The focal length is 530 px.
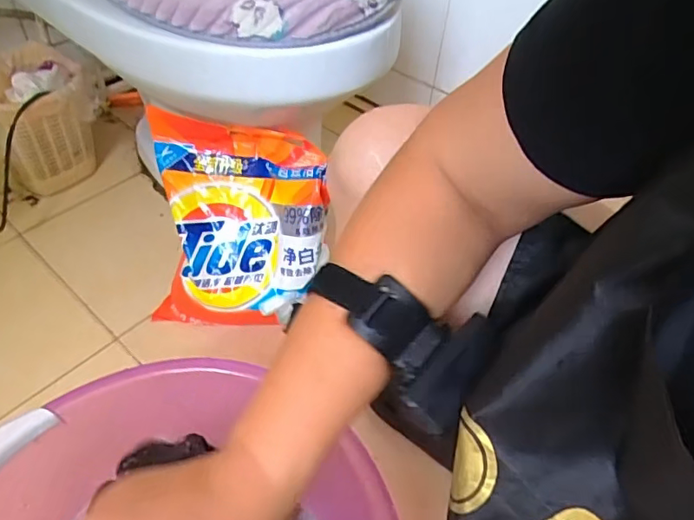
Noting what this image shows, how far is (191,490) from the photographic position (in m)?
0.26

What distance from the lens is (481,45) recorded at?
41.90 inches

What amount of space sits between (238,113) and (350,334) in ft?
1.56

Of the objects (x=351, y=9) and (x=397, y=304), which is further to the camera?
(x=351, y=9)

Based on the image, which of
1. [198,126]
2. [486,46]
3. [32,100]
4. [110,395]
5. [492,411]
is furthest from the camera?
[486,46]

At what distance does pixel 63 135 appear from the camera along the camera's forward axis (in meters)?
0.94

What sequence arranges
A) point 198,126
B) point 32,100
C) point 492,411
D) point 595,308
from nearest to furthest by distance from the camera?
point 595,308 → point 492,411 → point 198,126 → point 32,100

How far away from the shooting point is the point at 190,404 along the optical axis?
22.97 inches

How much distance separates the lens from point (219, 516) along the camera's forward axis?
250 mm

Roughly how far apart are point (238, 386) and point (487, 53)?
880 millimetres

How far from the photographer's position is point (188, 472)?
0.28 metres

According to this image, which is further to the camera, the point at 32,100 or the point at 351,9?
the point at 32,100

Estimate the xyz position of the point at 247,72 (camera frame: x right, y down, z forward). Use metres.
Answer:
(-0.110, -0.207, 0.571)

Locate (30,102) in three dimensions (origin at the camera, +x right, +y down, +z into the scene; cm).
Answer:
(-51.0, -25.5, 84.0)

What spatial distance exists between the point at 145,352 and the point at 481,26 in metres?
0.84

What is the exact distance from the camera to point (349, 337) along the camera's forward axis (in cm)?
28.7

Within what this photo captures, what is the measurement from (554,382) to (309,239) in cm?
50.7

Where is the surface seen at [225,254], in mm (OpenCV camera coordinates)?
(-169, -9, 741)

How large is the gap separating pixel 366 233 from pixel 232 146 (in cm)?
49.0

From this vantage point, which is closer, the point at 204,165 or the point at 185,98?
the point at 185,98

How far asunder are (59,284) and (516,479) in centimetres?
80.5

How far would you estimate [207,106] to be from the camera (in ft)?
2.16

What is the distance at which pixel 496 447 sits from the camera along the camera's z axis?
255 mm
